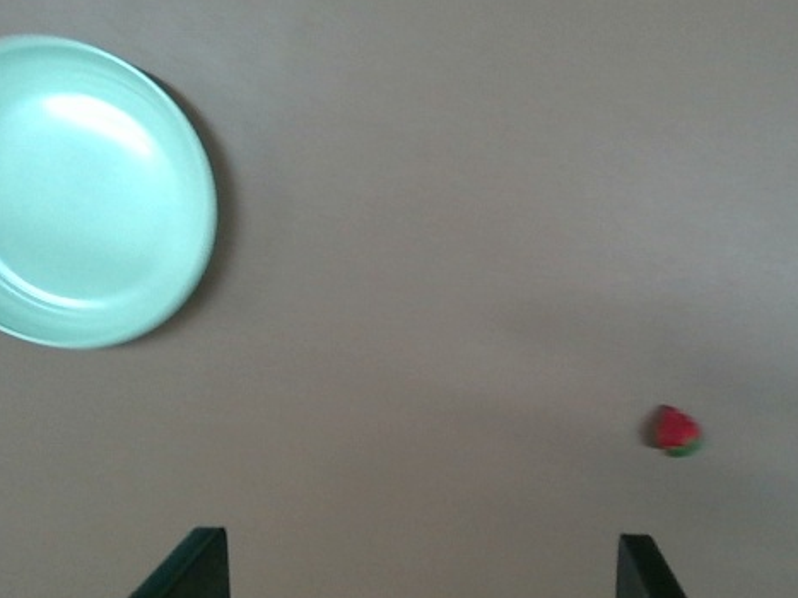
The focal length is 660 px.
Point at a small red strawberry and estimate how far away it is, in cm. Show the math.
Location: (674, 431)
Endpoints: (651, 418), (699, 447)
Apparent size = sqrt((699 - 651)^2 + (447 - 418)^2) = 56 px
True size ≈ 4.2 cm
Distance = focal length * true size / apparent size = 660 * 4.2 / 56 = 49.5 cm
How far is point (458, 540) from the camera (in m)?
0.514
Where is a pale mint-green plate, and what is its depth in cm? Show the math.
Location: (67, 200)
Endpoints: (64, 40), (64, 345)
Apparent size = 345 - 40 = 305 px
True size ≈ 19.8 cm
Distance = focal length * true size / apparent size = 660 * 19.8 / 305 = 42.8 cm
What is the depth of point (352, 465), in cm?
49.7
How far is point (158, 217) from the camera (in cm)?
45.1
